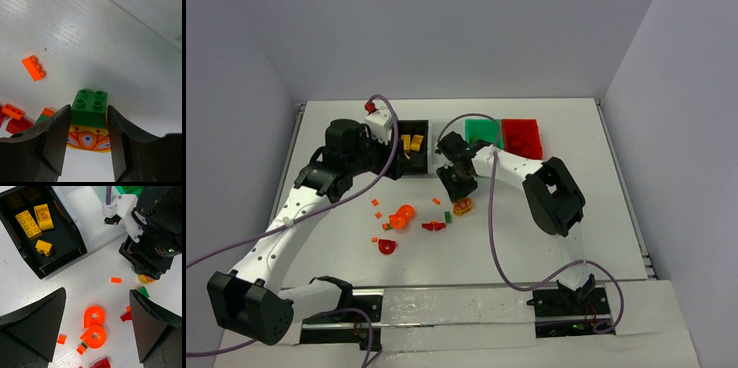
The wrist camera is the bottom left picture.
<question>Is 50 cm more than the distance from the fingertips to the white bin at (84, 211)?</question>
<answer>Yes.</answer>
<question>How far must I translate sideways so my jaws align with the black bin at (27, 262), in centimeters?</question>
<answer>Left: 14.0 cm.</answer>
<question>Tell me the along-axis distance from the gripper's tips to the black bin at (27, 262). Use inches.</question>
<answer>4.8 in.</answer>
